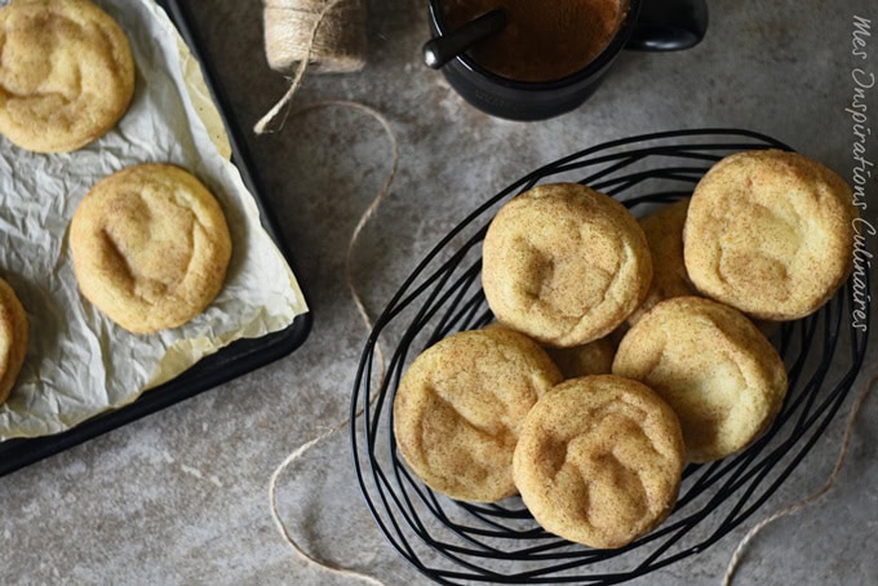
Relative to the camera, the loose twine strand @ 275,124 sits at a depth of 69 centimeters.
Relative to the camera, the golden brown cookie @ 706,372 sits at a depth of 59 centimeters.
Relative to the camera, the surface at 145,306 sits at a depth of 65 centimeters.
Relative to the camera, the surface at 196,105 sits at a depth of 66 centimeters.
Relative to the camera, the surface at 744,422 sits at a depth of 59 centimeters.
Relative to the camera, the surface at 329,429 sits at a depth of 69 centimeters.
